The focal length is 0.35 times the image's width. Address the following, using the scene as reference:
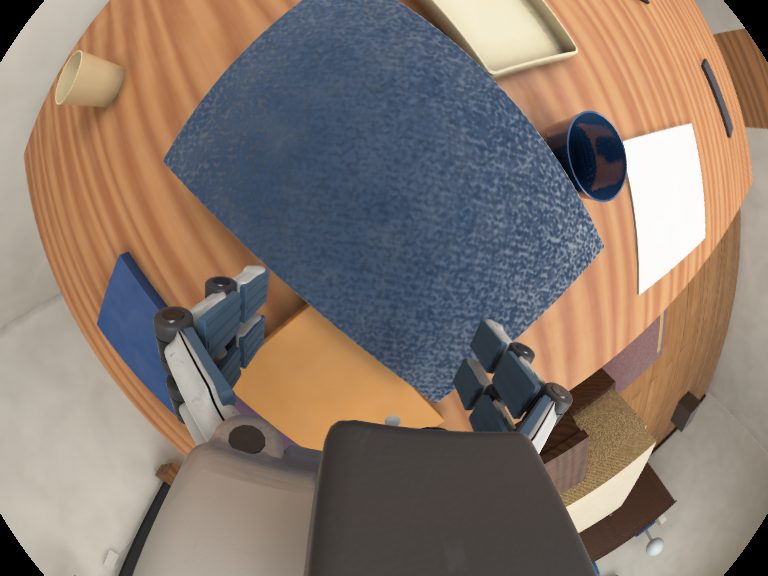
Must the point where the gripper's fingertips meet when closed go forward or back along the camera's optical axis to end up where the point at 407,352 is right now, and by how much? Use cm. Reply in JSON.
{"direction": "forward", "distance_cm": 8.6}

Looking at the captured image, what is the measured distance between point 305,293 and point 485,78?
22.9cm

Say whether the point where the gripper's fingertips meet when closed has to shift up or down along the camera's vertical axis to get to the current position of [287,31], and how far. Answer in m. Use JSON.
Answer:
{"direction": "up", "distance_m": 0.232}

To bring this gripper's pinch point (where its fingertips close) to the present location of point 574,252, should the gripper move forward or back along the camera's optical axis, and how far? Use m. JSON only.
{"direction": "forward", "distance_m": 0.057}

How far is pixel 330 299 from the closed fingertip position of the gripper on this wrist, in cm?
7.7

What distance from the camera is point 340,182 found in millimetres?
183

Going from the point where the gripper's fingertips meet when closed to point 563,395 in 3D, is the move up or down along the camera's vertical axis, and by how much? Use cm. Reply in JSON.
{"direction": "down", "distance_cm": 1.8}

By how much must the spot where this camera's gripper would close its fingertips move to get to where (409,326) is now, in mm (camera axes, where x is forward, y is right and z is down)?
(77, 29, 7)

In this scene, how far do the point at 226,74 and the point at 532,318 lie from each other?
1.147 ft

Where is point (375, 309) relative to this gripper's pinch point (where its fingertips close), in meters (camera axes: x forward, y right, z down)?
(0.071, 0.001, -0.008)

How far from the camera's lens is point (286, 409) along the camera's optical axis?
302 millimetres

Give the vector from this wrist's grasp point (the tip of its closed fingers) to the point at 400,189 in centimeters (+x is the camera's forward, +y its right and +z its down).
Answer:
(3.9, 2.0, -9.7)

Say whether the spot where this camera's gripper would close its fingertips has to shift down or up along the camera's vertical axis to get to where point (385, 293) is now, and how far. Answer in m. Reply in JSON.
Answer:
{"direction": "up", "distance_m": 0.021}

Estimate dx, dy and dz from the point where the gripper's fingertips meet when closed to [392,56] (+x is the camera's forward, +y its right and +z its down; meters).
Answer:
(0.002, 0.014, -0.200)

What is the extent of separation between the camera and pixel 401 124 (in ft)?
0.556

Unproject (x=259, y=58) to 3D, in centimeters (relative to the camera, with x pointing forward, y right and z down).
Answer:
(14.3, -10.0, -18.4)

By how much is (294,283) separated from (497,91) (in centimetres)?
22.7

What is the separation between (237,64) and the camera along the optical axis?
5.61 inches

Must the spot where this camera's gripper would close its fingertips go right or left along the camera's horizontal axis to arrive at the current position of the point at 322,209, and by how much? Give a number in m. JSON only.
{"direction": "left", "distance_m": 0.038}

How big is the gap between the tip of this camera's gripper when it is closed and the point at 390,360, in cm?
9.8
